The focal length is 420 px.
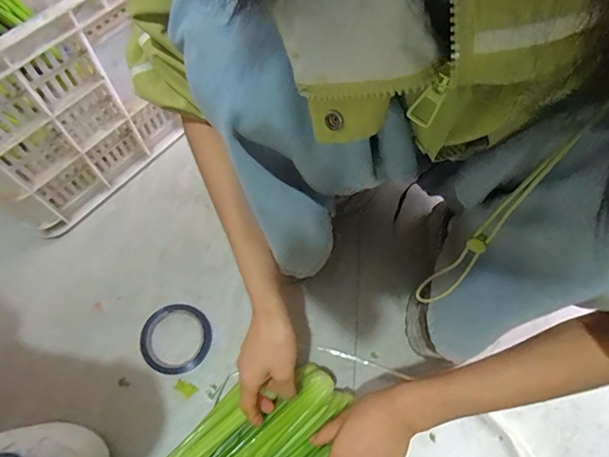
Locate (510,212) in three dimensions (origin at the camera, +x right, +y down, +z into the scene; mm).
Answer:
(124, -10, 250)

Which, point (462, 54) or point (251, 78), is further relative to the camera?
point (251, 78)

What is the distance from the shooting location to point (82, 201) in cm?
67.0

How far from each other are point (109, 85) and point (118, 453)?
48.7 centimetres

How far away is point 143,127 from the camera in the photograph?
2.232 ft

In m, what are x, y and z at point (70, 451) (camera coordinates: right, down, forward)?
(-0.274, 0.262, 0.487)

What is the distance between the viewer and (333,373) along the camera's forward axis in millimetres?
587

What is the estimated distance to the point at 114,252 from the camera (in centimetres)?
65.4

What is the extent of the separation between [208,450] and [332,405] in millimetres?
156

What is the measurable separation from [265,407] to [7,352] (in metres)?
0.426

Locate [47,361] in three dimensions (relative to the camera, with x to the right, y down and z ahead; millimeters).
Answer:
(-369, 191, 598)

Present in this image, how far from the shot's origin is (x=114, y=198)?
0.701 meters

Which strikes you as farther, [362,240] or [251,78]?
[362,240]

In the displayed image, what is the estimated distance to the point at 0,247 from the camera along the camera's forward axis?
662 millimetres

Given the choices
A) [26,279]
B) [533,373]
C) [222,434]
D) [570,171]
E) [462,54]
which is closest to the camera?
[462,54]

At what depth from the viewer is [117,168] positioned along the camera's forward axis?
68.8 cm

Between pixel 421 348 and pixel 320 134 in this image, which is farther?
pixel 421 348

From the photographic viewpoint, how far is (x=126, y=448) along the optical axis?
544 millimetres

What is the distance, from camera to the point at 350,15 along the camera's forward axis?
0.584 feet

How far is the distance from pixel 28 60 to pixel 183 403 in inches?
18.25

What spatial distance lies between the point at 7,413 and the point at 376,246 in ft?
1.849

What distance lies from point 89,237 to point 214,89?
517 mm

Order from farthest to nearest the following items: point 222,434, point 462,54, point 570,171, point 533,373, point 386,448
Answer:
point 222,434, point 386,448, point 533,373, point 570,171, point 462,54
